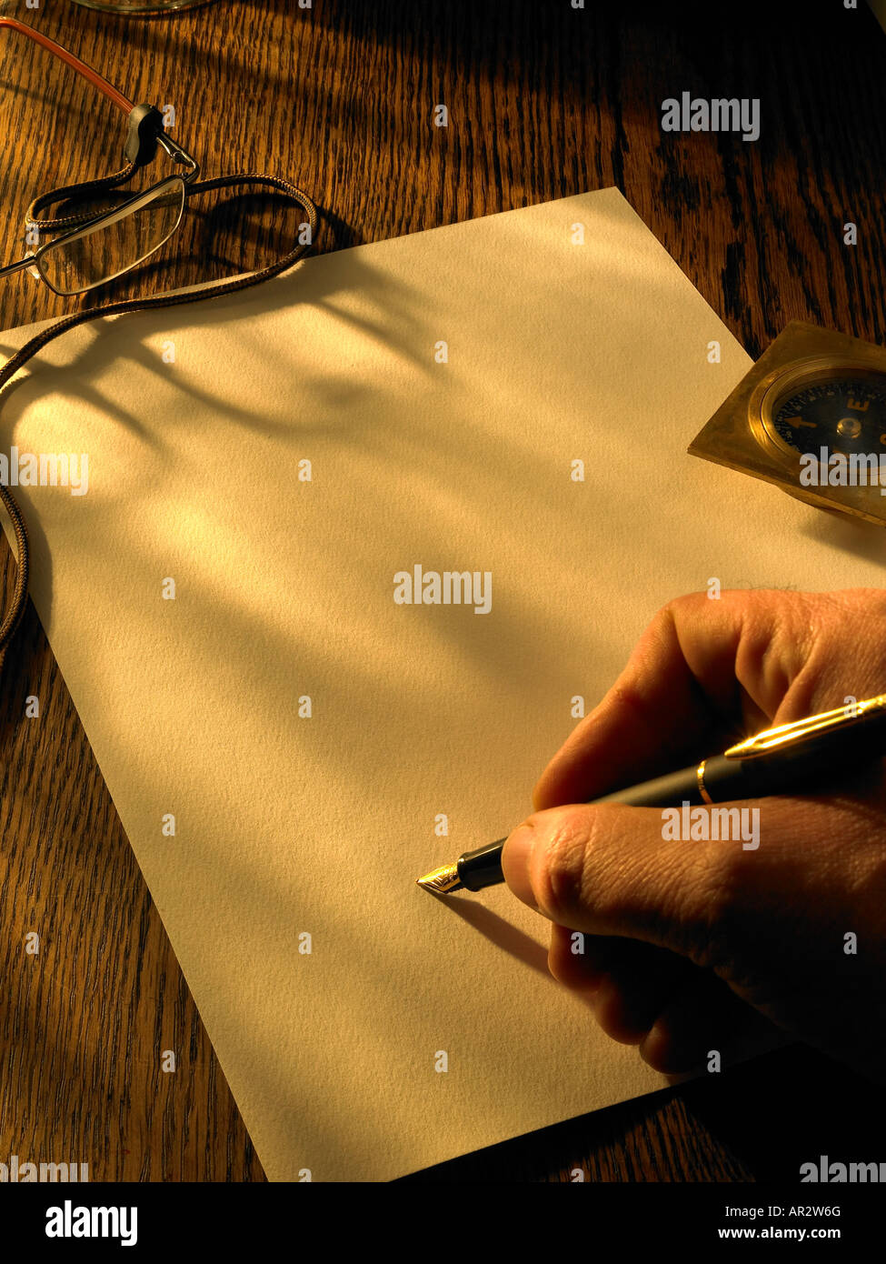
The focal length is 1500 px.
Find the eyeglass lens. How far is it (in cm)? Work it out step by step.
Position in the image: (113, 242)
Opposite edges: (47, 282), (184, 198)
Size in the image = √((184 − 47)² + (282 − 198)²) = 161 px
Actual size ≈ 5.2 cm
Depth = focal length × actual size / size in the image = 1500 × 5.2 / 161 = 48.4 cm
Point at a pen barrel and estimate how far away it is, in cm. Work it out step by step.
Position in the image: (723, 784)
Opposite edges: (458, 864), (882, 735)
Size in the image = √((882 − 458)² + (864 − 735)²) = 443 px
Actual size ≈ 9.4 cm
Depth = focal length × actual size / size in the image = 1500 × 9.4 / 443 = 31.8 cm
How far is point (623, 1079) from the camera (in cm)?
33.9
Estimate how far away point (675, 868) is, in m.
0.307
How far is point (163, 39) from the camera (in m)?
0.556
